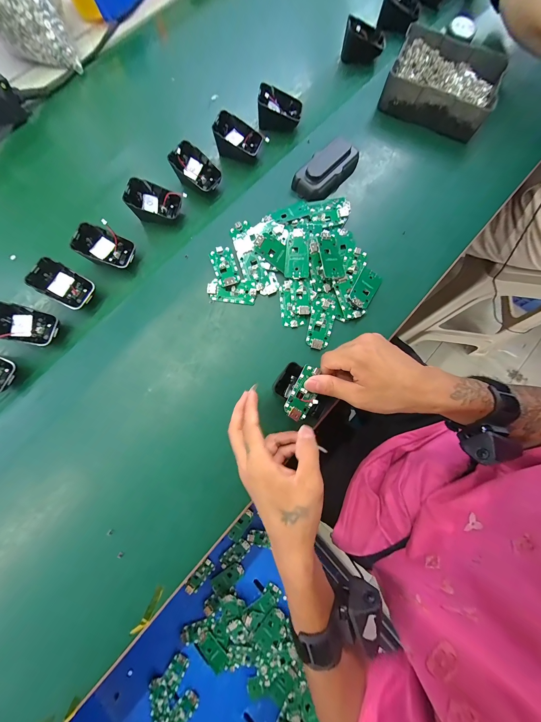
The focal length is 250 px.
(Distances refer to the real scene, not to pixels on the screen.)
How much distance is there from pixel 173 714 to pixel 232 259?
29.87 inches

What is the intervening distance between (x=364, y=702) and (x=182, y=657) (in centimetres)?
38.6

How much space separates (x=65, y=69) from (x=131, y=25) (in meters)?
0.175

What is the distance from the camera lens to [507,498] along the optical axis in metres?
0.281

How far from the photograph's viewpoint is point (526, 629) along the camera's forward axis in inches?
6.80

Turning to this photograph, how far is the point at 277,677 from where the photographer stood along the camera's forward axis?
1.411 ft

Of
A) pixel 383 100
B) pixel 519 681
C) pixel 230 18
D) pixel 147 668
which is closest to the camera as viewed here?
pixel 519 681

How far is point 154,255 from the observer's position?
14.56 inches

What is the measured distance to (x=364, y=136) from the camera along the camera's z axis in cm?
40.4

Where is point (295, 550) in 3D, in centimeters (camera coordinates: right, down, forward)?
(2.2, 17.2, 22.8)

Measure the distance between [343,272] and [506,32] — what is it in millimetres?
543

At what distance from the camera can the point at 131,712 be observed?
43.2 centimetres

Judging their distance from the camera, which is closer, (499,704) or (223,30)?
(499,704)

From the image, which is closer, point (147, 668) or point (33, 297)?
point (33, 297)

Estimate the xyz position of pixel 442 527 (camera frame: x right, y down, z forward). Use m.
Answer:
(0.220, 0.212, 0.323)

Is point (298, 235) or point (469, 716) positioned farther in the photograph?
point (298, 235)

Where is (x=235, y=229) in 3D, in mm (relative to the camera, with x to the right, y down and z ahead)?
(-50, -185, 356)

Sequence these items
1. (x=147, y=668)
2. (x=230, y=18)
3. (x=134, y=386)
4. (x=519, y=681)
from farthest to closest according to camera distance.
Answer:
(x=230, y=18)
(x=147, y=668)
(x=134, y=386)
(x=519, y=681)

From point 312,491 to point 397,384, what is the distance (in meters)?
0.128

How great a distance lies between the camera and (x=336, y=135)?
387 mm

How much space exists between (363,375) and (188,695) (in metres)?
0.646

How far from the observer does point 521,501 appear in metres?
0.259

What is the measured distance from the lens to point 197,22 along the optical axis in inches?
22.62
